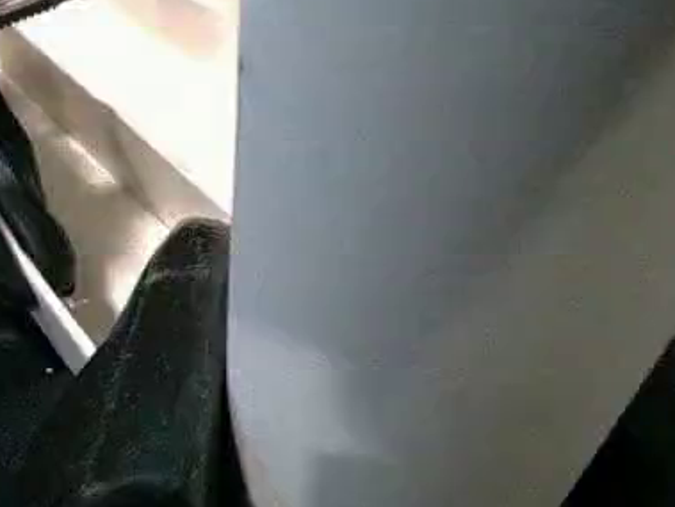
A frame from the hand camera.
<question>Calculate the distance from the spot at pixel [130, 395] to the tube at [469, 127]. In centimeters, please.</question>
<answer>4.0cm</answer>
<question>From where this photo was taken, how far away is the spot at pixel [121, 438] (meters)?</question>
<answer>0.062m</answer>
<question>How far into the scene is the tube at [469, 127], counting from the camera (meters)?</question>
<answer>0.049m</answer>
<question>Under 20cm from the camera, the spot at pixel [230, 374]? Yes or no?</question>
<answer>Yes</answer>
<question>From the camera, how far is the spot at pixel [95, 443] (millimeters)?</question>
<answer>62mm</answer>
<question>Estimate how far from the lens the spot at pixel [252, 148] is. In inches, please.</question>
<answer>2.3in</answer>
